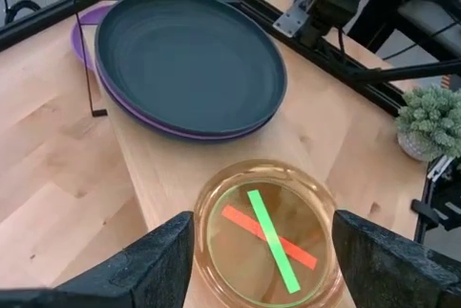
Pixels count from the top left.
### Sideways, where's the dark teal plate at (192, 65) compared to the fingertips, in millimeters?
61 millimeters to the left

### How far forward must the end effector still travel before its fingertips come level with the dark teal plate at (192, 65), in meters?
~0.26 meters

